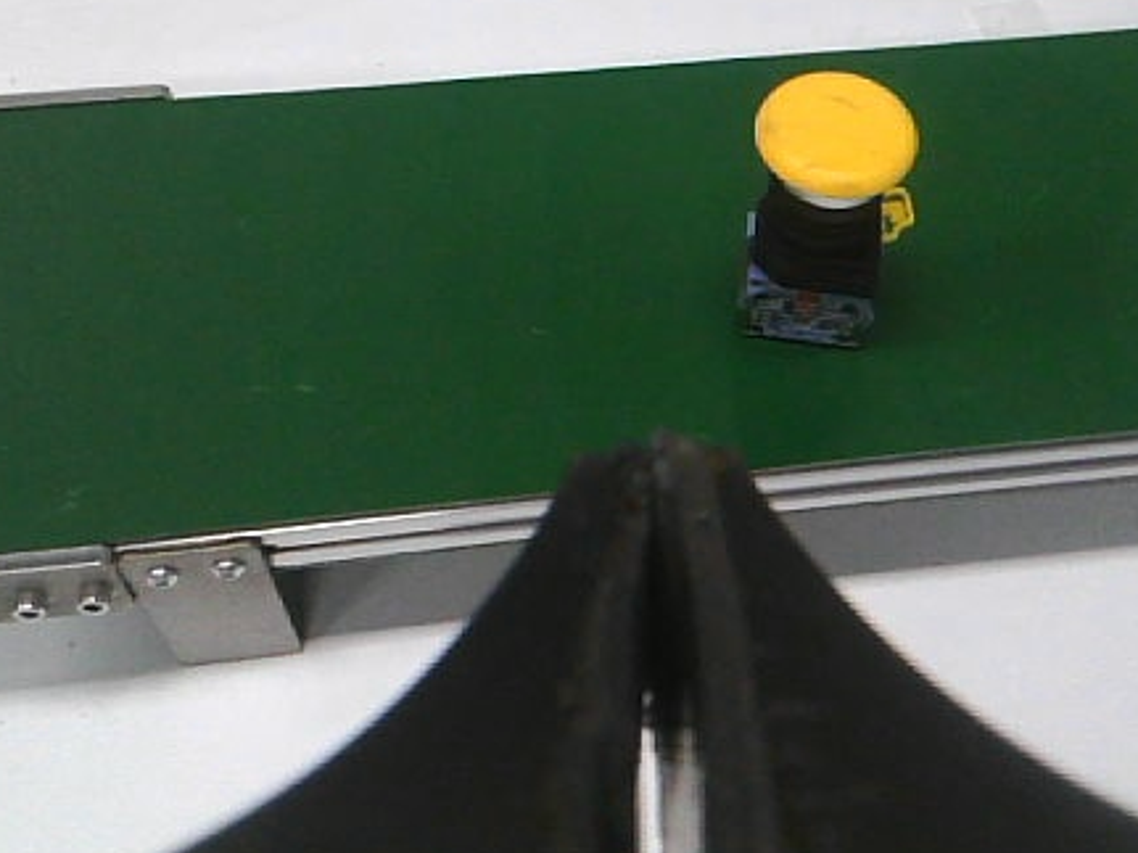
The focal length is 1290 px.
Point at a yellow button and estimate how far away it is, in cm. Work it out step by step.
Pixel: (838, 138)
Opposite edges: (756, 134), (917, 134)
Apparent size = 917 - 756 = 161 px
True size ~ 3.8 cm
Distance from the camera = focal length * true size / apparent size = 1290 * 3.8 / 161 = 30.4 cm
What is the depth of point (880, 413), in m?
0.34
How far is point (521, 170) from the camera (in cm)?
38.6
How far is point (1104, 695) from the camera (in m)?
0.36
